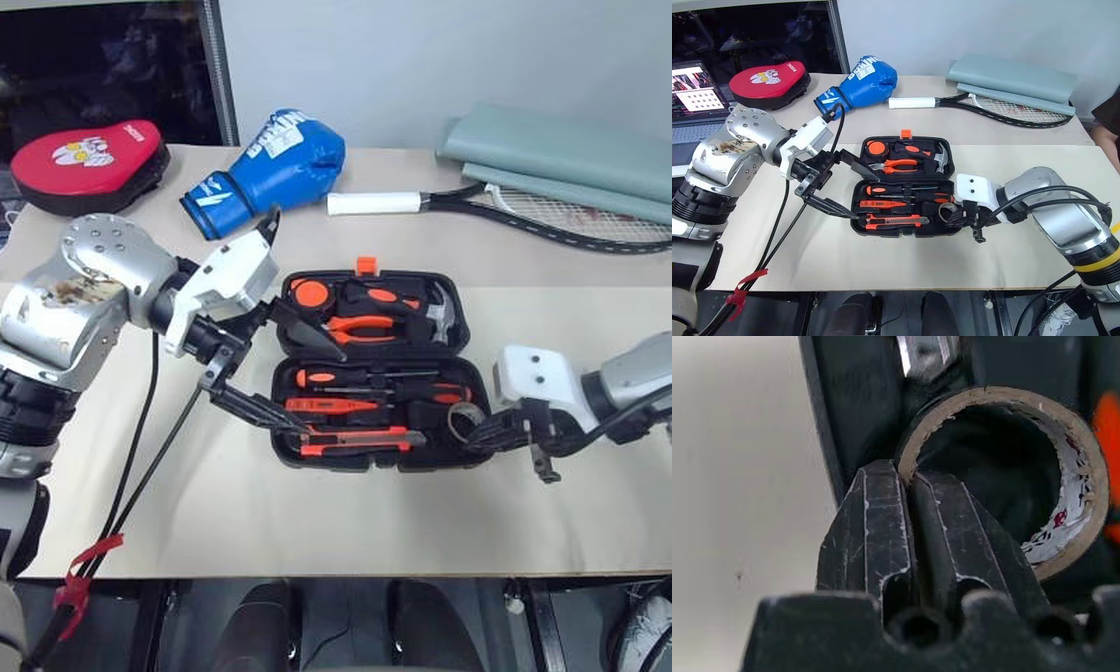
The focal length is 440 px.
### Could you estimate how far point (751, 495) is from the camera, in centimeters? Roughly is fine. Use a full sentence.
In camera coordinates, point (751, 495) has a depth of 15 centimetres.

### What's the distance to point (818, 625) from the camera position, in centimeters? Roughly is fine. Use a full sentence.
The z-distance from the camera to point (818, 625) is 6 centimetres.

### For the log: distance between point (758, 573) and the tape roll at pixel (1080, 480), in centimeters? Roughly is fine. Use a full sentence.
In the real scene, point (758, 573) and the tape roll at pixel (1080, 480) are separated by 11 centimetres, point to point.

